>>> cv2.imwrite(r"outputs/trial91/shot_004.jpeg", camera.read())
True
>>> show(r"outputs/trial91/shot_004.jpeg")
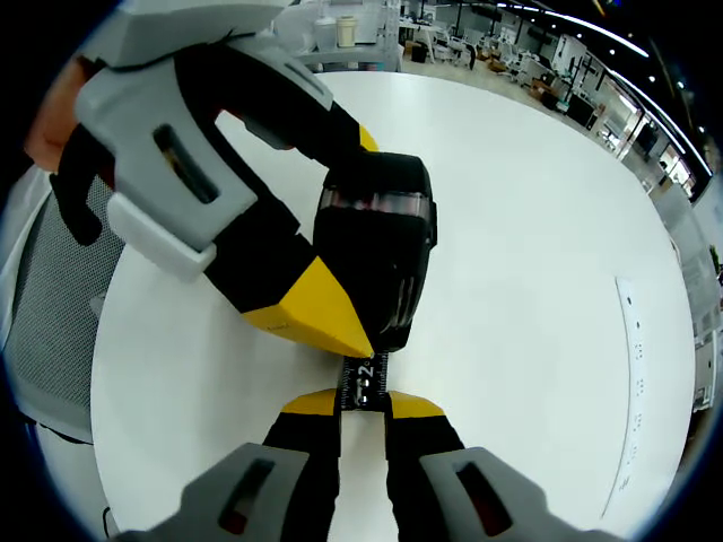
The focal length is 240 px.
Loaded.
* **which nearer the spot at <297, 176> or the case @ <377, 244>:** The case @ <377, 244>
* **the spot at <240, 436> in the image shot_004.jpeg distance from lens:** 10.9cm
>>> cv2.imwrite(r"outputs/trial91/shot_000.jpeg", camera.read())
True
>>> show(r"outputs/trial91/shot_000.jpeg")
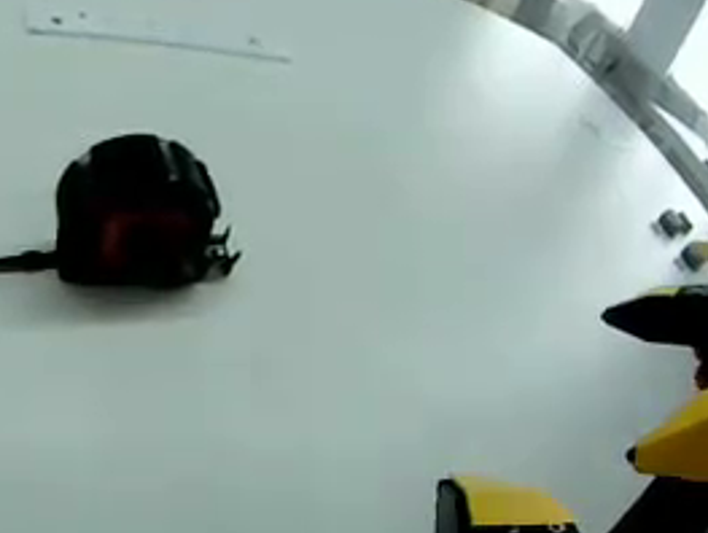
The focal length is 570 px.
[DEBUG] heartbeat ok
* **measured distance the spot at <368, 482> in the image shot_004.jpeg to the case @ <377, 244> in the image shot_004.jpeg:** 13.1cm
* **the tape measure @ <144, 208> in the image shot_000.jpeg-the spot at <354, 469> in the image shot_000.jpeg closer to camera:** The tape measure @ <144, 208> in the image shot_000.jpeg
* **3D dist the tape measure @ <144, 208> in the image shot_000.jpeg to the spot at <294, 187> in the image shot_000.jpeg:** 20.6cm
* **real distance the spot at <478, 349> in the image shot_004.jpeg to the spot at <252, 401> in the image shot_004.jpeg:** 14.4cm
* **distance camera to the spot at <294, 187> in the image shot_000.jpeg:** 45.9cm
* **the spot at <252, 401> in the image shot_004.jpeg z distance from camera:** 12.0cm
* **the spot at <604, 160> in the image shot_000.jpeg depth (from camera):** 109.0cm
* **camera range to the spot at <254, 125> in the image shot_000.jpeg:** 49.2cm
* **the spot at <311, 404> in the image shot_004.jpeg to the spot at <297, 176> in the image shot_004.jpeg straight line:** 18.8cm
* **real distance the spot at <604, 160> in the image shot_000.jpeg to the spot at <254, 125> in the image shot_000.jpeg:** 86.4cm
